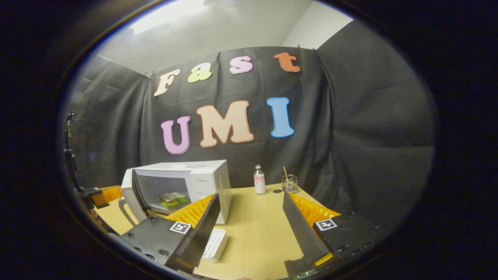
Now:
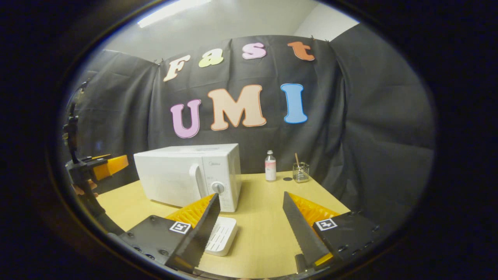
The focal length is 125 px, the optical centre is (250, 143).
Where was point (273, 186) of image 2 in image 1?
[263, 199]
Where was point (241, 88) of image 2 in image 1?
[228, 105]
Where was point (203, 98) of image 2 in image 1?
[192, 115]
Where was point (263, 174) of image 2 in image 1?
[252, 188]
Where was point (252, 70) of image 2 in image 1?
[239, 86]
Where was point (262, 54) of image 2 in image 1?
[249, 68]
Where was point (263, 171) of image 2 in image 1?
[252, 185]
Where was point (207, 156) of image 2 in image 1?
[195, 174]
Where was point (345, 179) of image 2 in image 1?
[336, 187]
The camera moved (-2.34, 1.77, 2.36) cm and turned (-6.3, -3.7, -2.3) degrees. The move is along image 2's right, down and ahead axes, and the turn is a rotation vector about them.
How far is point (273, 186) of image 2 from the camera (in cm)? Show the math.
Same point in image 1: (263, 199)
Lens distortion: too large to triangulate
Depth: about 58.9 cm
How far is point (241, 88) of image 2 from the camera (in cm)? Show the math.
Same point in image 1: (228, 105)
Lens distortion: too large to triangulate
Depth: about 75.4 cm
